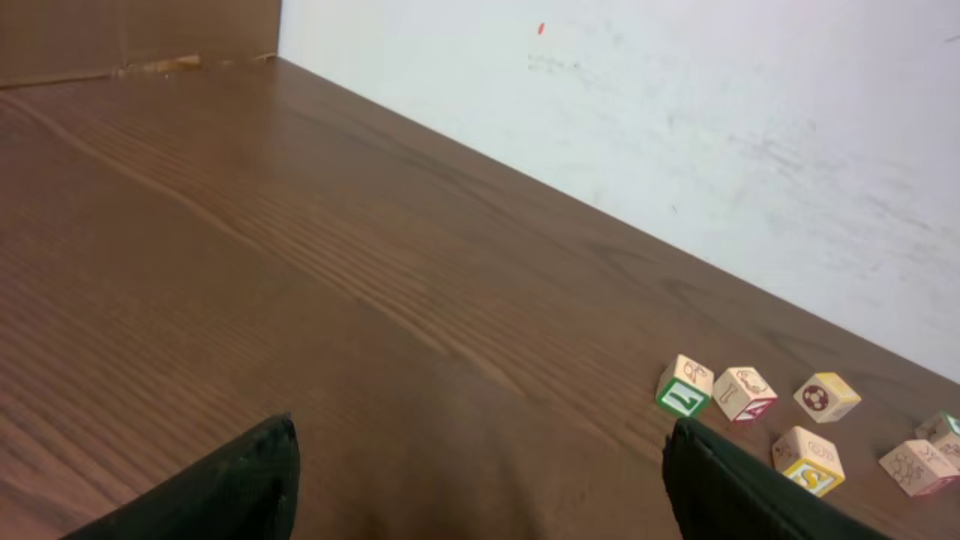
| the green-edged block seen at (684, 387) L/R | Right |
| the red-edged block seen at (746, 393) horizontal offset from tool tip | 7.8 in to the right |
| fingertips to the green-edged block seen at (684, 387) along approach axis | 8.2 in |
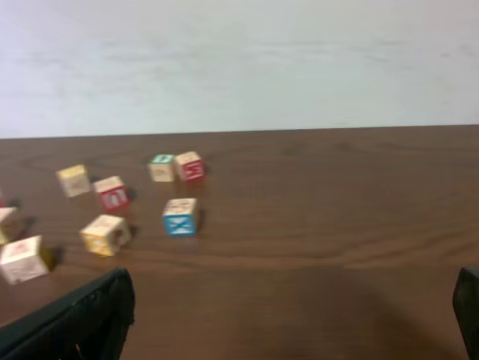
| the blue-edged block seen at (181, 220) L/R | Left |
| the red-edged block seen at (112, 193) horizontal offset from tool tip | 8.8 in to the left |
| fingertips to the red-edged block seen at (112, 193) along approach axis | 11.3 in |
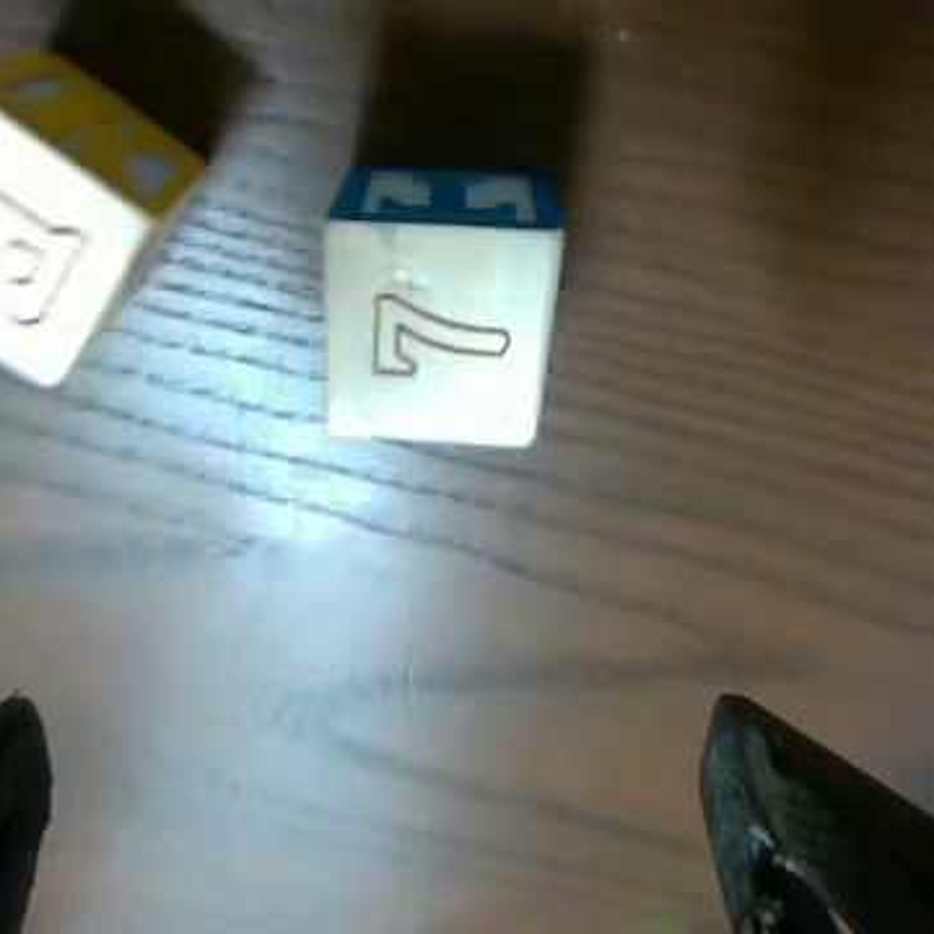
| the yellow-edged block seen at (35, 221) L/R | Left |
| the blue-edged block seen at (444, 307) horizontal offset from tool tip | 0.4 in to the right |
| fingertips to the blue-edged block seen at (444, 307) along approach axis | 1.3 in |
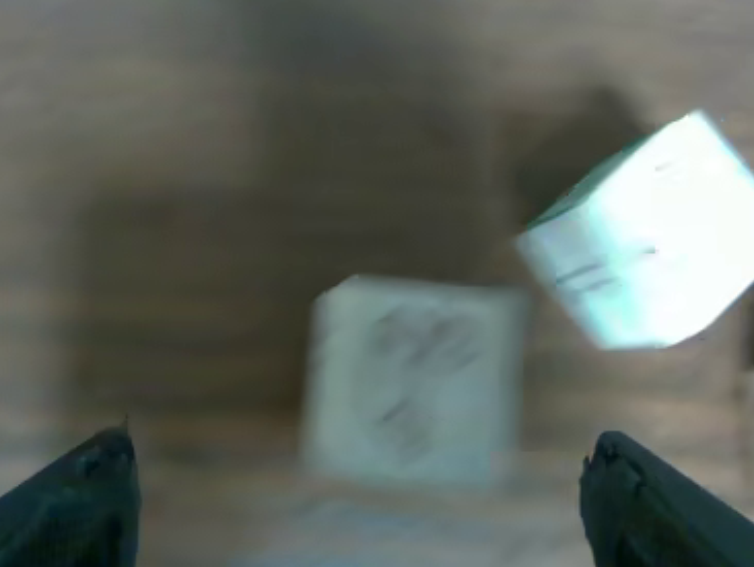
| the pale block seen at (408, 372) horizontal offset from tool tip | 0.3 in to the right |
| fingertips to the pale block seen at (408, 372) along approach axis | 0.7 in |
